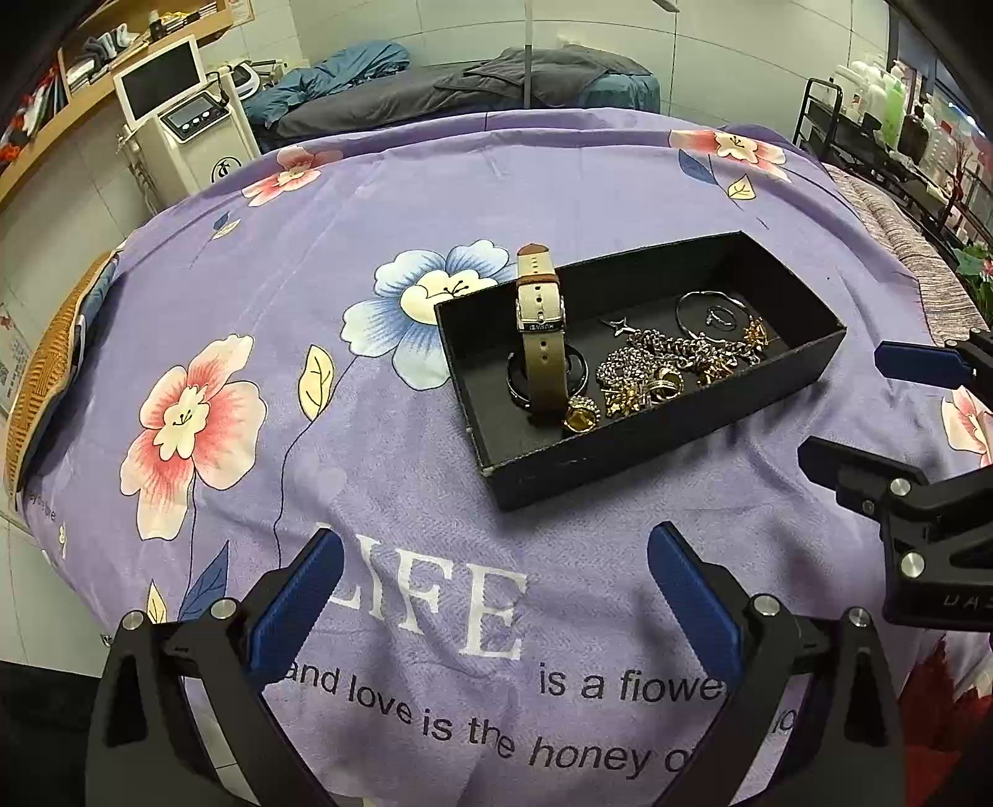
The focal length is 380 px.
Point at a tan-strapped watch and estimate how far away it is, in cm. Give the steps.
Location: (539, 301)
Endpoints: (518, 329), (564, 327)
Size in pixels = √((564 − 518)² + (329 − 327)²) = 46 px
Actual size ≈ 1.8 cm
Distance from the camera = focal length × actual size / size in pixels = 380 × 1.8 / 46 = 14.9 cm
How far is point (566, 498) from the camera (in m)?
0.16
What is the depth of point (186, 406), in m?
0.21
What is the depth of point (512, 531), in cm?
15.1
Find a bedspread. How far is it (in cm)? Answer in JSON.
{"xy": [260, 390], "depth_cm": 21.0}
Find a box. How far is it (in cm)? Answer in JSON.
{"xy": [529, 460], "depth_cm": 12.6}
